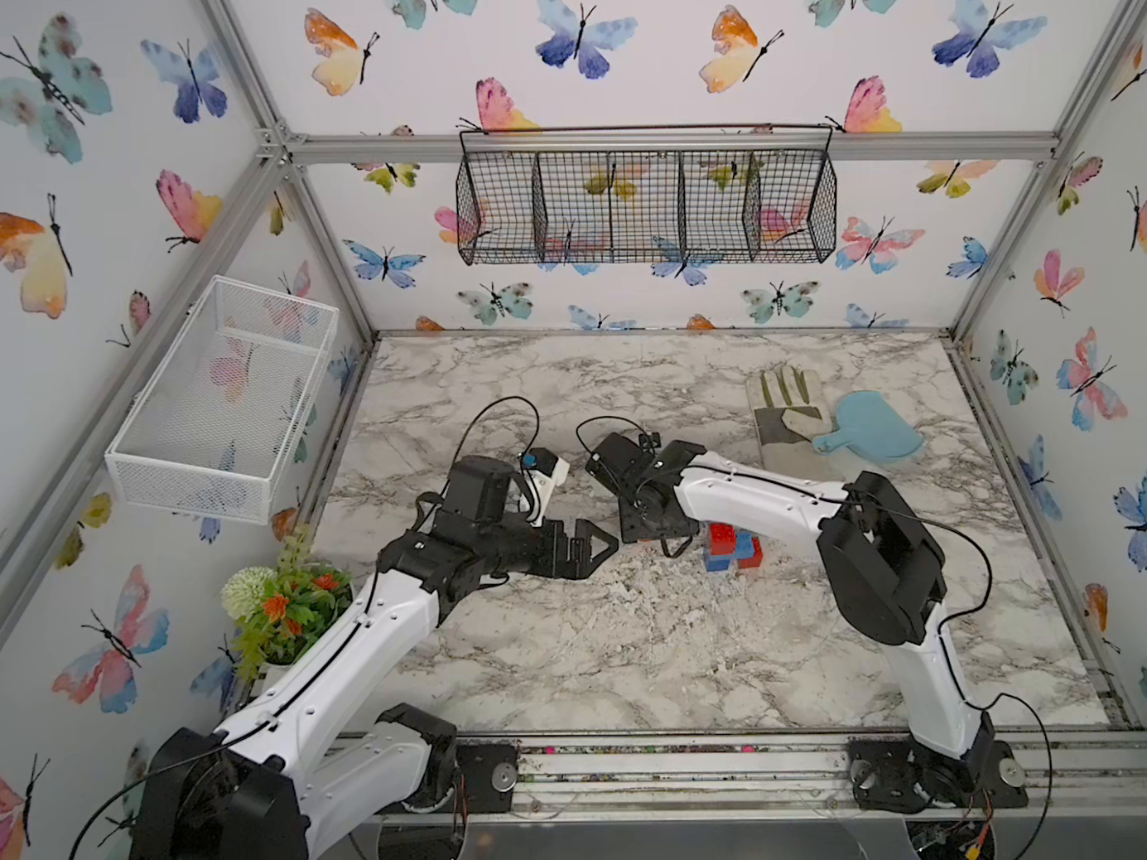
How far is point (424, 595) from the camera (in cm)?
54.9
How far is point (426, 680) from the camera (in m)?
0.827
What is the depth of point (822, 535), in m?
0.527
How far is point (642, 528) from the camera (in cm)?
84.3
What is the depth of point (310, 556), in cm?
94.4
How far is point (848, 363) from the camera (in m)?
1.184
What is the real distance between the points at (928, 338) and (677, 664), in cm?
80.2
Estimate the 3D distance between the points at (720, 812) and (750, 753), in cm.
7.7
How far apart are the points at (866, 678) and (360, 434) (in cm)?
88.2
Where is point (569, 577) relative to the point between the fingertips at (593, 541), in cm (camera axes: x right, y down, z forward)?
-2.1, 1.7, -9.6
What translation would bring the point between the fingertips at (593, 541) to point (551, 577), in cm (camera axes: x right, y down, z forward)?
-4.0, 1.6, -10.4
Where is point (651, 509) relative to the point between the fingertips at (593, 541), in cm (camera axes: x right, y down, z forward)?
7.1, -6.2, -11.0
